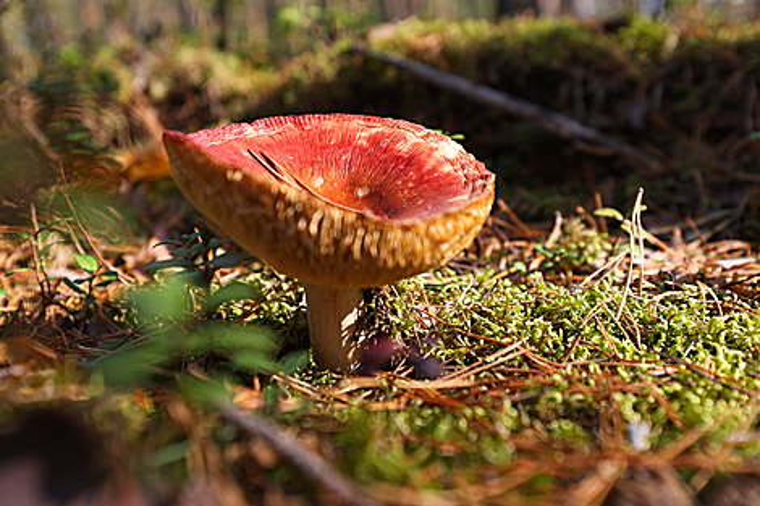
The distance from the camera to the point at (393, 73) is 44.1 cm.
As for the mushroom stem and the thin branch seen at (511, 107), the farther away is the thin branch.
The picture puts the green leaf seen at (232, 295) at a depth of 17.7 cm.
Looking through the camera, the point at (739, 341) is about 18.1 cm away.
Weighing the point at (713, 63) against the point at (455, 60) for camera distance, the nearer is the point at (713, 63).
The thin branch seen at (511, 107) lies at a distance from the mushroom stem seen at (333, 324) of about 25.7 cm.
